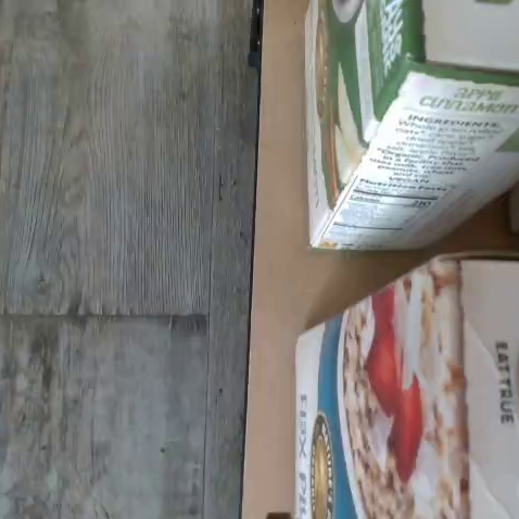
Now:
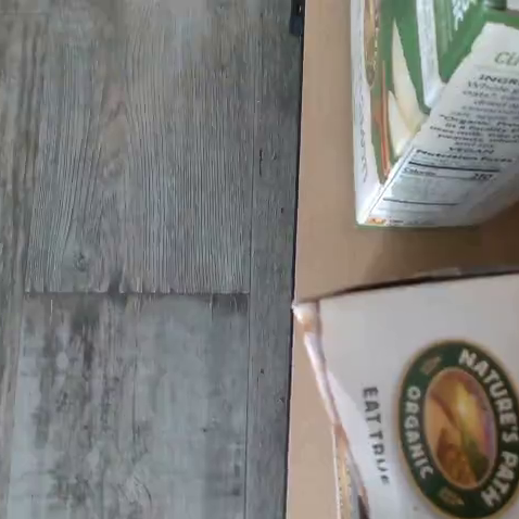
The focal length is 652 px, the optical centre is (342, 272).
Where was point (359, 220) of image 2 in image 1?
[313, 244]
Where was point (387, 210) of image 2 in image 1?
[337, 233]
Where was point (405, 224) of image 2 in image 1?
[355, 247]
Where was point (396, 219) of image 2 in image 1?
[347, 243]
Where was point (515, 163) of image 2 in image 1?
[449, 192]
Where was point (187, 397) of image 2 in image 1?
[145, 417]
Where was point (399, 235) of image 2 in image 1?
[350, 257]
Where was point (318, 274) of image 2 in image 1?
[274, 295]
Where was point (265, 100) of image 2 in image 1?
[225, 128]
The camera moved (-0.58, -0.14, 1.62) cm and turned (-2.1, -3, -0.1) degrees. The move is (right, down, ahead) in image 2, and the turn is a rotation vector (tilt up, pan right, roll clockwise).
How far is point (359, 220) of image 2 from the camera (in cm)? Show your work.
In image 1: (313, 244)
Lens distortion: small
Without the rotation = (313, 244) rotated by (2.1, 3, 0.1) degrees = (347, 220)
Parallax in x = 347 − 359 = -12 px
Pixels from centre = 347 − 342 = 5 px
Depth = (focal length × move right − pixels from centre × move ahead) / parallax = (652 × (-0.58) − 5 × 1.62) / (-12) = (-378.16 − 8.1) / (-12) = -386.26 / (-12) = 32.2 cm
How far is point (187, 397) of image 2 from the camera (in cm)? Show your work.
In image 1: (145, 417)
Lens distortion: small
Without the rotation = (145, 417) rotated by (2.1, 3, 0.1) degrees = (183, 390)
Parallax in y = 390 − 397 = -7 px, too small to triangulate
Depth by eye ≈ 38.9 cm
